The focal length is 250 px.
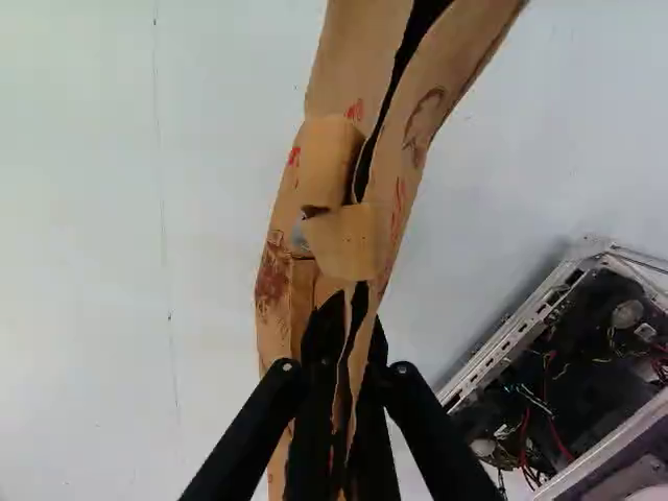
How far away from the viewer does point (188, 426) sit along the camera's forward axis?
72.8 centimetres

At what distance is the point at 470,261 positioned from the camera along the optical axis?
52.5 centimetres

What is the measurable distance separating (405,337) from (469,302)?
0.165 m

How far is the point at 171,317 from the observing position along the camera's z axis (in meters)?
0.616

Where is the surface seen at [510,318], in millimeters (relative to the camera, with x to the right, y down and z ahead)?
(347, 120, 512)

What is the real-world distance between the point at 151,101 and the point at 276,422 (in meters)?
0.622

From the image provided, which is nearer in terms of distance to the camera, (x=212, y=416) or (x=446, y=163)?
(x=446, y=163)

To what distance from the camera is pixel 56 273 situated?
0.604m

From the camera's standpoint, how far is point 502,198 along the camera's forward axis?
48.2cm

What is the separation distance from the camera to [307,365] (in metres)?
0.131

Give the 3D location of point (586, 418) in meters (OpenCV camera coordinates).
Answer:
(0.405, 0.262, 0.401)

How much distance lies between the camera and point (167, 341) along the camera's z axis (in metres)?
0.640

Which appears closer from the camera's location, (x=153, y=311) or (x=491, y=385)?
(x=491, y=385)

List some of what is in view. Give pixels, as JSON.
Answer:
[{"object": "grocery bag", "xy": [402, 156]}]

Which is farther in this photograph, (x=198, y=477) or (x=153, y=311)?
(x=153, y=311)

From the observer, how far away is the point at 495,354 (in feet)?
1.698

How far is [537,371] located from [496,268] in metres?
0.214

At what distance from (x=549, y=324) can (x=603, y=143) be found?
0.347 meters
